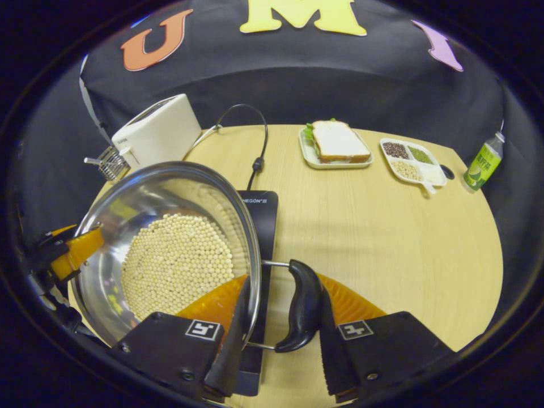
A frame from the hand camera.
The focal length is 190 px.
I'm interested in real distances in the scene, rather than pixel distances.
Question: If I drew a straight line from the point at (x=290, y=156) to the point at (x=177, y=310), how long would it be?
Answer: 37.0 centimeters

Question: Give the 3D distance separating the point at (x=388, y=108) and the point at (x=313, y=281).
Answer: 64.3 centimeters

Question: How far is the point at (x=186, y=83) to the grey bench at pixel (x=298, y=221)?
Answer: I can't answer that: there isn't a grey bench in the photo.

Question: Which one is more distant from the lens: the point at (x=158, y=142) or the pale wooden bench at pixel (x=396, y=238)?
Answer: the point at (x=158, y=142)

